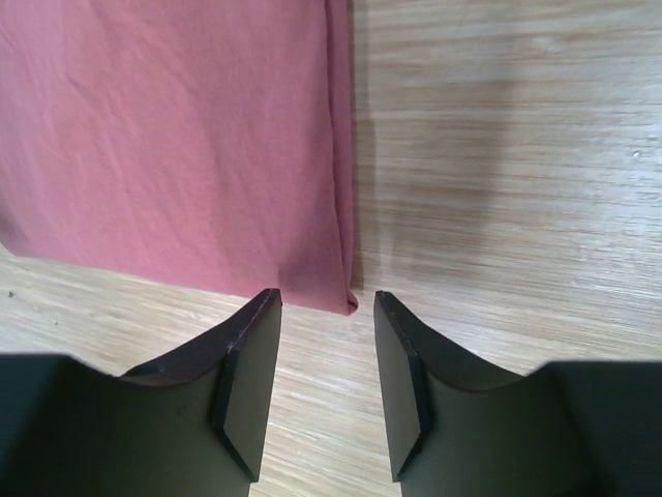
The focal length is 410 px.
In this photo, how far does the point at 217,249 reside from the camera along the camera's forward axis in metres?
0.170

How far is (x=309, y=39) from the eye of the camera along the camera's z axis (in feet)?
0.401

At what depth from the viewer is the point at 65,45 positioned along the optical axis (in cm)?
16.6

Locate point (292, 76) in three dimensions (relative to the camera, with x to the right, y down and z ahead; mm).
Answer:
(-13, -55, 128)

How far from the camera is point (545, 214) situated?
128 mm

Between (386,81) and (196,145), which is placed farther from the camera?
(196,145)

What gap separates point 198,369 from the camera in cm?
7.3

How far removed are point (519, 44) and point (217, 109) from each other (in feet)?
0.325

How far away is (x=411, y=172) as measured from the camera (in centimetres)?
14.0

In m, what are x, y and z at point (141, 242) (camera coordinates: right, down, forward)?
(-0.090, -0.002, 0.189)

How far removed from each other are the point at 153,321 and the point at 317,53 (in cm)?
19.4

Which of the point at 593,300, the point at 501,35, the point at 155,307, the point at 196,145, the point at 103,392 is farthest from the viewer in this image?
the point at 155,307

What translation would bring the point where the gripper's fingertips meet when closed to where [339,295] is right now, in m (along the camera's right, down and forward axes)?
(0.006, 0.001, 0.009)

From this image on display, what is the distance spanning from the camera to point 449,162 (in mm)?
133

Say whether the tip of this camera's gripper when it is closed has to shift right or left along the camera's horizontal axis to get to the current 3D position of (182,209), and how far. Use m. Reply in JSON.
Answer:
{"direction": "left", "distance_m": 0.061}

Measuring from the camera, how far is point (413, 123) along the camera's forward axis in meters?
0.132

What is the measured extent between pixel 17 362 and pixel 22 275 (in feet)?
1.070

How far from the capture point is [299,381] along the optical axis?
0.217 metres

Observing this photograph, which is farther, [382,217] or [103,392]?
[382,217]

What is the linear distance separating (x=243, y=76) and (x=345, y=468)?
0.216 meters

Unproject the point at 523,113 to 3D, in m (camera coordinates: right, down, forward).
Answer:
(0.056, -0.039, 0.118)

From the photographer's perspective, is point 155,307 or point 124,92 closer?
point 124,92

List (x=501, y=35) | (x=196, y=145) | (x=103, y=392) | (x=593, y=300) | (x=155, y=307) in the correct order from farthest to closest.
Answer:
(x=155, y=307)
(x=196, y=145)
(x=593, y=300)
(x=501, y=35)
(x=103, y=392)

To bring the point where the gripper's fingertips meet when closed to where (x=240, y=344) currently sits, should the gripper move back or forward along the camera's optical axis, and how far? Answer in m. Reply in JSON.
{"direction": "back", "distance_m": 0.060}

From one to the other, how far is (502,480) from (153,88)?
16.5cm

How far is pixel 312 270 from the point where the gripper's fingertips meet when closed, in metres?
0.012

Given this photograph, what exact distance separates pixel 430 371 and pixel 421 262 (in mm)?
85
